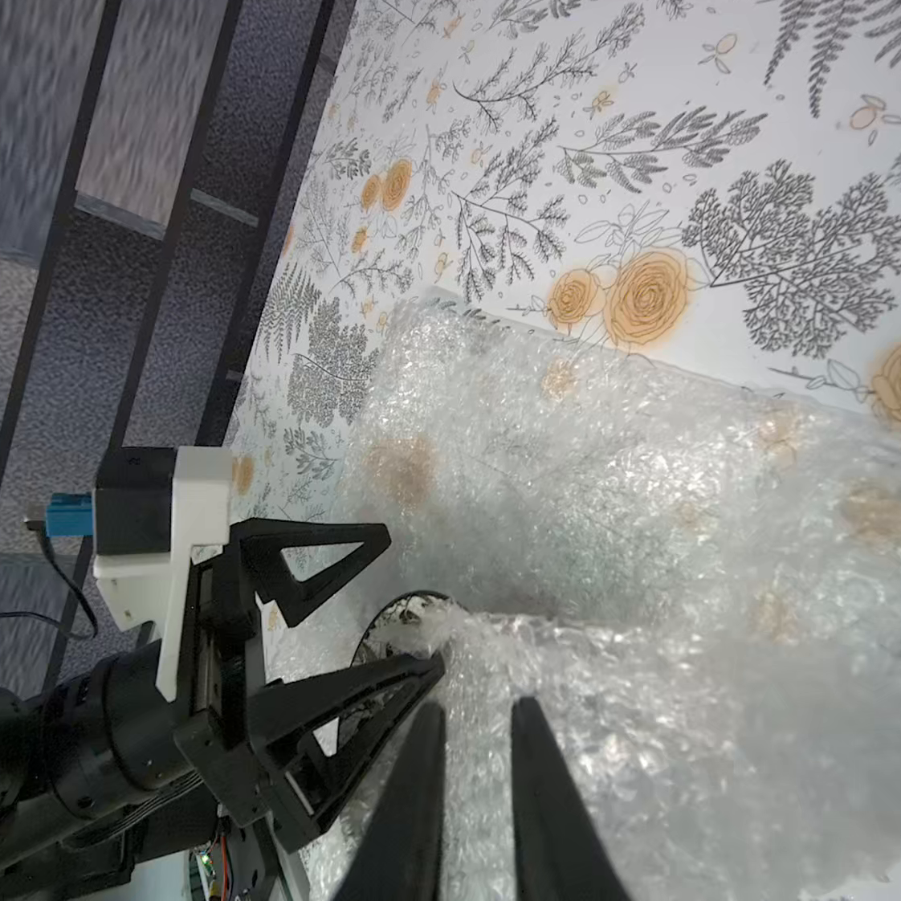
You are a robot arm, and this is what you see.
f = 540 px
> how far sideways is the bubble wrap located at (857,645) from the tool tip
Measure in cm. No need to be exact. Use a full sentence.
Lining my fingers up with the bubble wrap located at (857,645) takes a sideways move of 11 cm to the right.
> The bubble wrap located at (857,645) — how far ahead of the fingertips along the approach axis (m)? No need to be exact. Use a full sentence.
Looking down the gripper's axis, the fingertips are behind the bubble wrap located at (857,645) by 0.05 m.
